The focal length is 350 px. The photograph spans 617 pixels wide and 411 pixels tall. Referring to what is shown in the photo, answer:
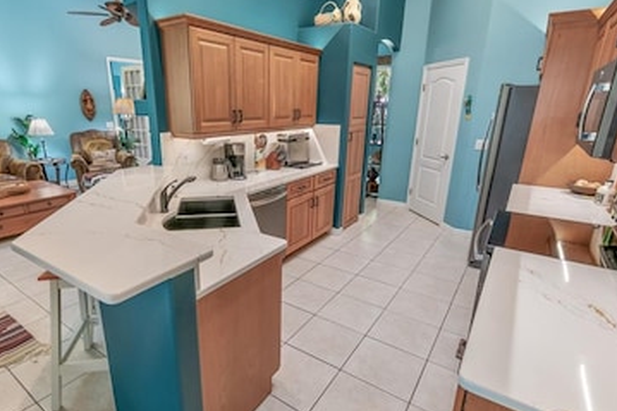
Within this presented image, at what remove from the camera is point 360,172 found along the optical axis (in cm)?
449

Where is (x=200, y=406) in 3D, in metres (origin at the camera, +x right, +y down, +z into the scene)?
(-0.44, 0.78, 1.31)

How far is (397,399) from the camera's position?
6.37 ft

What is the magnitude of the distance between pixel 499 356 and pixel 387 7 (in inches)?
169

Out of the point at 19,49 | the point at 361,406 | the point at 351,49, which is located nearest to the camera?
the point at 361,406

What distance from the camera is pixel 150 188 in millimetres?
2040

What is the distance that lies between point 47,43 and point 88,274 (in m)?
6.64

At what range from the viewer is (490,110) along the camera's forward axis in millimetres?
3937

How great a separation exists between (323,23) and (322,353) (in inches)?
130

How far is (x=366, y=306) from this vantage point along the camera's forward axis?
2774mm

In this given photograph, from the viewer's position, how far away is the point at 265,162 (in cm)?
356

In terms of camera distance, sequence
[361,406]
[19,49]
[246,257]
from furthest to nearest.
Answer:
[19,49] > [361,406] > [246,257]

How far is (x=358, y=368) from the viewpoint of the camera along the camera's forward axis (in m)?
2.13

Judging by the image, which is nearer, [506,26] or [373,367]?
[373,367]

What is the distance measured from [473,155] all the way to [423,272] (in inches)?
65.1

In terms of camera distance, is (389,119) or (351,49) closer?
(351,49)

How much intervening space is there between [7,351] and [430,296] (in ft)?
9.99

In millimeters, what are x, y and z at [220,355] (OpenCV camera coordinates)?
(-384, 623, 1407)

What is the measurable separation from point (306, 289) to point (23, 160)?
17.0 feet

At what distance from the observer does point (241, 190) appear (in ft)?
8.78

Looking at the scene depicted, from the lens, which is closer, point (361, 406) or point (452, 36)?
point (361, 406)

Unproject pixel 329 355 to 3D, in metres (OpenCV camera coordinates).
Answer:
(0.10, 0.94, 2.22)

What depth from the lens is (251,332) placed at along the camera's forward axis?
5.14ft
